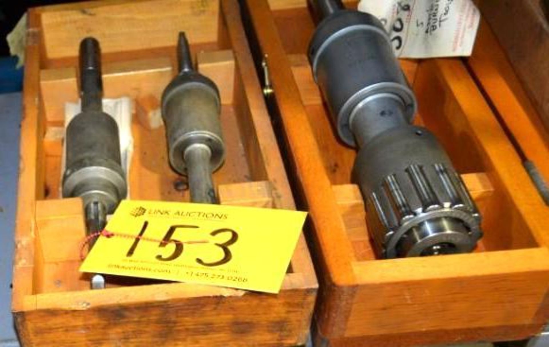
### From end to end, how long is the yellow auction tag near x=199, y=243 in centimeters? Leave out the unit.
13.2

### Give me the width of the metal burnishing tool near x=93, y=149, please. Give it in centimeters. Leave out the unit.
3.9

### At what distance from the camera does the yellow auction tag near x=199, y=243 appear in centimeters? Leave out the unit.
73.4

### How far does the wooden divider block near x=247, y=194 lie from the point of view of this shot in centimeters? Leave out the unit.
77.6

